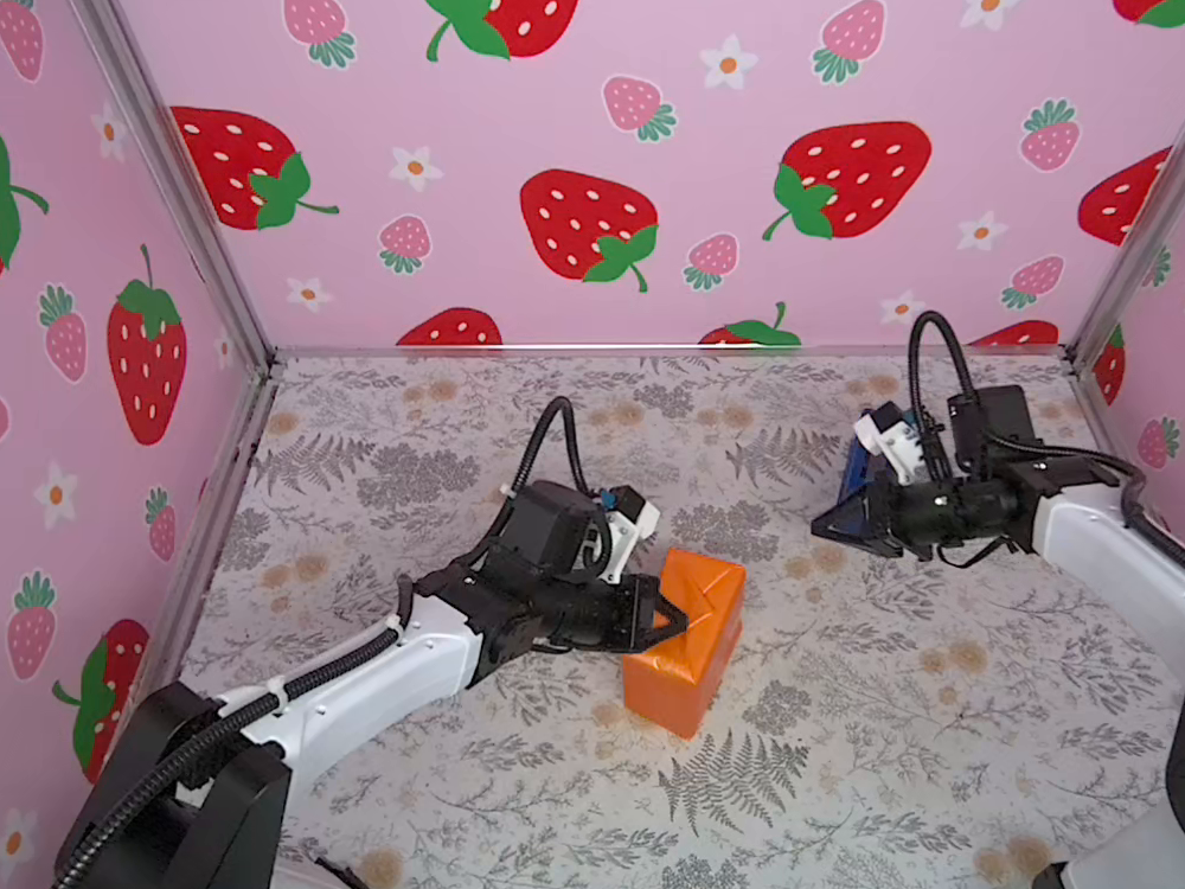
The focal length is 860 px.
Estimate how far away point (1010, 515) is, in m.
0.668
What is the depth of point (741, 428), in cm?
116.1
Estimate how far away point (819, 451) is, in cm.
113.5
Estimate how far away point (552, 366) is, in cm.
122.9
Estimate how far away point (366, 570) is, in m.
1.019
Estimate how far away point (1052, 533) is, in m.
0.630
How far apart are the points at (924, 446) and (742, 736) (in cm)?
35.0
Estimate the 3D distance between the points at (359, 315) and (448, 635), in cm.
76.2
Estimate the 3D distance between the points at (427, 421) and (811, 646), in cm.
57.5
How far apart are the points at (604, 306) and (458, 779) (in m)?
0.648
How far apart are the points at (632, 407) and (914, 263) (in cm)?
43.0
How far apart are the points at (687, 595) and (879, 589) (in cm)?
28.2
